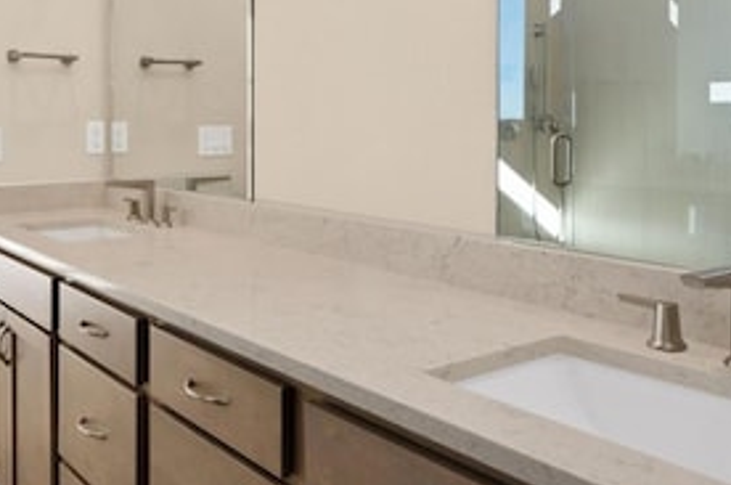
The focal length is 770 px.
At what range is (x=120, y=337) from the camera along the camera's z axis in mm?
1509

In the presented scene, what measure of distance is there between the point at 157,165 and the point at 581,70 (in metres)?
1.49

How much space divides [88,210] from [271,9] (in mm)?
1074

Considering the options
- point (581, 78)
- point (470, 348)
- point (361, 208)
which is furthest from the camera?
point (361, 208)

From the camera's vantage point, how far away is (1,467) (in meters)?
2.16

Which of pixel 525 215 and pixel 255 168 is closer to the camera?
pixel 525 215

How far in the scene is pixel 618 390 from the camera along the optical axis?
1275mm

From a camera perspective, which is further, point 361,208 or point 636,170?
point 361,208

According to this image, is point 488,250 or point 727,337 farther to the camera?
point 488,250

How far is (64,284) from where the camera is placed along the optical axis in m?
1.71

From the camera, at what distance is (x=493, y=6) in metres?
1.58

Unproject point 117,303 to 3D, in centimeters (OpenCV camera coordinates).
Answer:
(-49, 12, 151)

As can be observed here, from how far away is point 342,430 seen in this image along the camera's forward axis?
1.08m

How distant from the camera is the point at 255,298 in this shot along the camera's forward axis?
4.78 ft

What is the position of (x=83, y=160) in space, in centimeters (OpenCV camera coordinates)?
(-103, -29, 268)

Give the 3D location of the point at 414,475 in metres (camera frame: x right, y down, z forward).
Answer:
(0.05, 0.27, 1.00)

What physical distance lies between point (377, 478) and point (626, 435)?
1.31 ft

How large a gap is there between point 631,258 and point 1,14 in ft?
6.74

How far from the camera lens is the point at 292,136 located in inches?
81.7

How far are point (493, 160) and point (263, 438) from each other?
0.74 metres

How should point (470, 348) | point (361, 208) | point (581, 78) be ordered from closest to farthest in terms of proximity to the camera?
point (470, 348)
point (581, 78)
point (361, 208)

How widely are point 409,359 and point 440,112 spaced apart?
71cm

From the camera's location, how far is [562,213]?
1.54 meters
